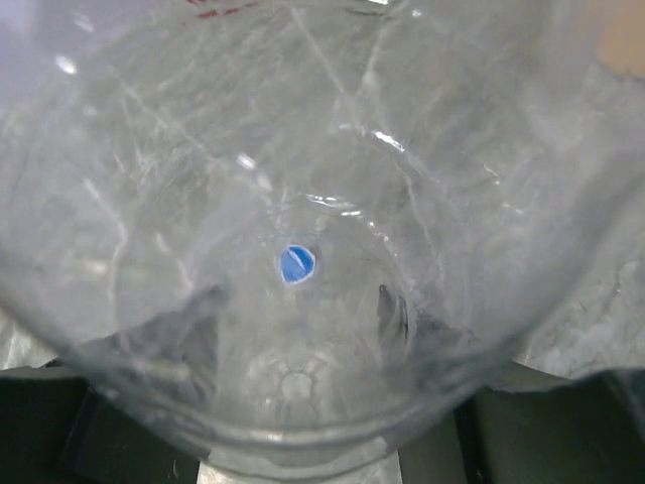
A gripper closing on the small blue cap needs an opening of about 2.8 cm.
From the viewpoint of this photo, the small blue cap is 30.1 cm away.
